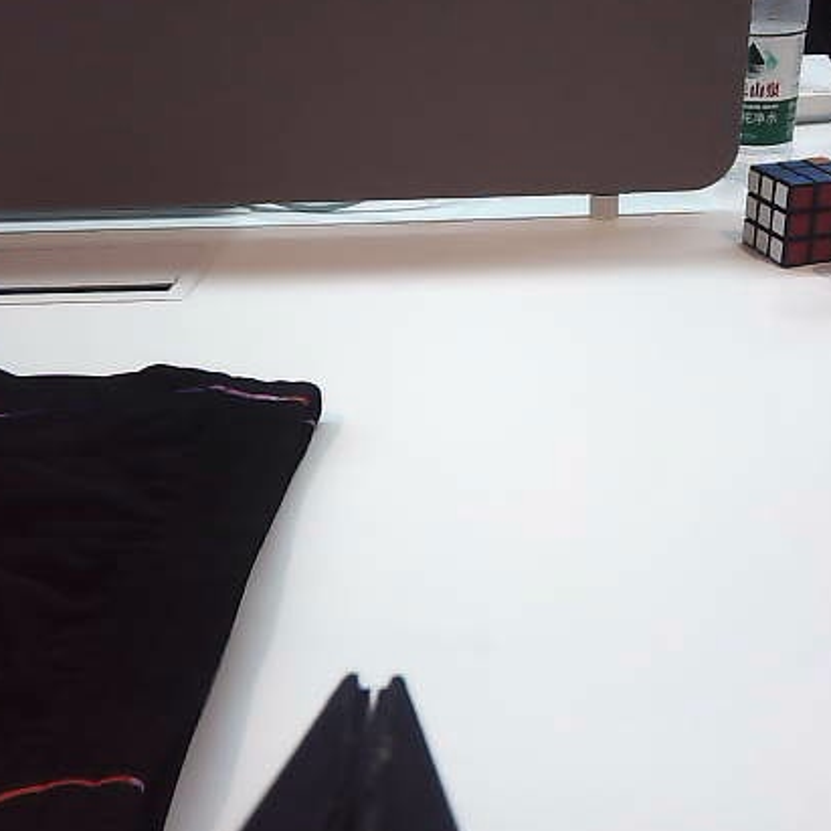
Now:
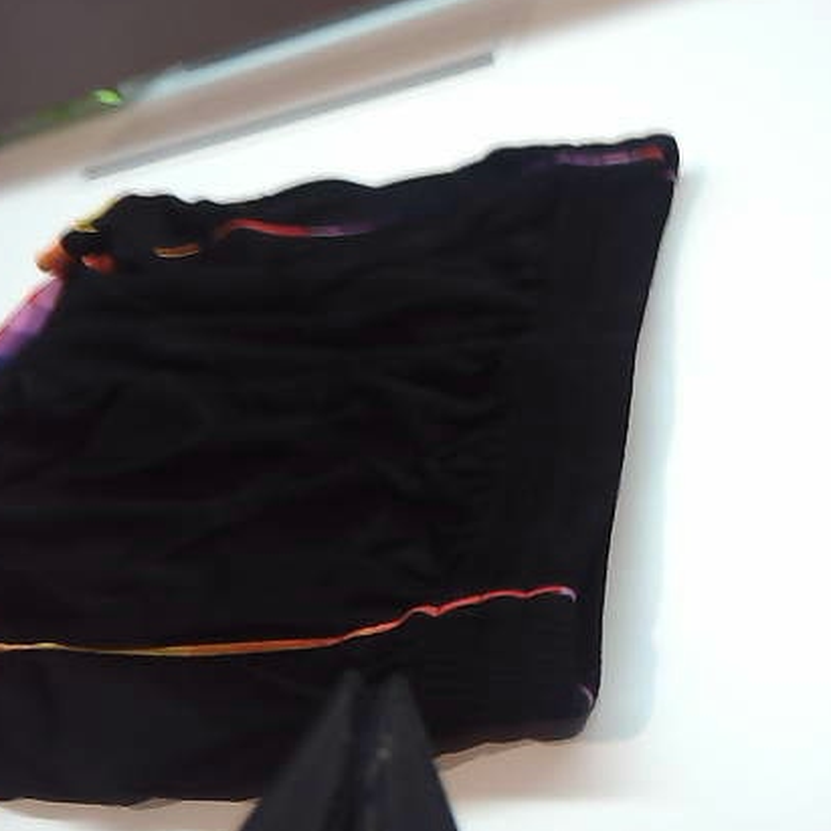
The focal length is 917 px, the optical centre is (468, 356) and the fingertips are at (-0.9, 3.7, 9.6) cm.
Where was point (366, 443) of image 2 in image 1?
out of view
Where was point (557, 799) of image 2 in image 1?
out of view
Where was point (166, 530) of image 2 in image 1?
out of view
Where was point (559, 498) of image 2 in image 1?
[147, 695]
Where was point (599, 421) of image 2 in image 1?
[200, 630]
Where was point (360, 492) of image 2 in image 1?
out of view
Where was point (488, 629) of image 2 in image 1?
[47, 817]
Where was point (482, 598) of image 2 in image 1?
[46, 787]
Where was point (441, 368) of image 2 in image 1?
[52, 562]
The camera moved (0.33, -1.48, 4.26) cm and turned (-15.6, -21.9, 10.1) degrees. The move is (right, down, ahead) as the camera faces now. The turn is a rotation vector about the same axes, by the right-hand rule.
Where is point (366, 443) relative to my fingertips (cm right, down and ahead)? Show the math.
In image 1: out of view, so can't triangulate
Estimated depth ~ 32.8 cm
Right of the camera = (x - centre x) * depth / focal length = (366 - 468) * 32.8 / 917 = -3.6 cm
Down from the camera = (y - centre y) * depth / focal length = (443 - 356) * 32.8 / 917 = 3.1 cm
Offset = (right, down, depth) - fingertips = (-3.6, 3.1, 32.8) - (-0.9, 3.7, 9.6) = (-2.7, -0.6, 23.2) cm
Would the fingertips close on that exact spot? no
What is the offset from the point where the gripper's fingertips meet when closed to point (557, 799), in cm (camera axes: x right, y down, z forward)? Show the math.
In image 1: out of view, so can't triangulate
Estimated depth ~ 23.0 cm
Right of the camera = (x - centre x) * depth / focal length = (557 - 468) * 23.0 / 917 = 2.2 cm
Down from the camera = (y - centre y) * depth / focal length = (799 - 356) * 23.0 / 917 = 11.1 cm
Offset = (right, down, depth) - fingertips = (2.2, 11.1, 23.0) - (-0.9, 3.7, 9.6) = (3.1, 7.4, 13.4) cm
Would the fingertips close on that exact spot? no
